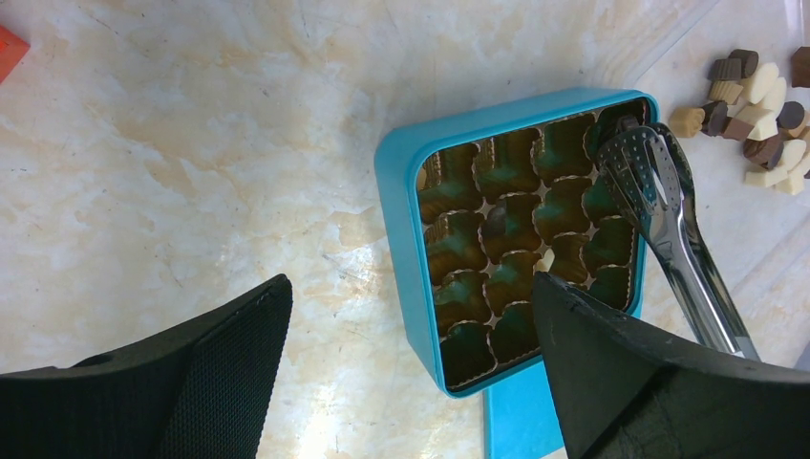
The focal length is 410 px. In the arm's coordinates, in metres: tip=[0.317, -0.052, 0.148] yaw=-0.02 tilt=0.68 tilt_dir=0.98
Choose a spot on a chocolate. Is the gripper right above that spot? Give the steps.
Chocolate: pixel (749, 56)
Spot straight below the gripper: (328, 200)
Error right in the image ≈ 0.356 m
Error up in the image ≈ 0.099 m
Image right, in the arm's axes = (cos(yaw), sin(yaw)) = (cos(-0.02), sin(-0.02)) = (1.000, -0.020)
Image up, in the arm's axes = (-sin(yaw), cos(yaw)) = (0.020, 1.000)
Move = error right × image right + error up × image up = 0.356 × (1.000, -0.020) + 0.099 × (0.020, 1.000) = (0.358, 0.092) m
Target = tip + move = (0.317, -0.052) + (0.358, 0.092) = (0.675, 0.040) m
Length of the move = √(0.358² + 0.092²) = 0.370 m
Lined up (within 0.02 m)? 0.370 ≥ 0.02, so no
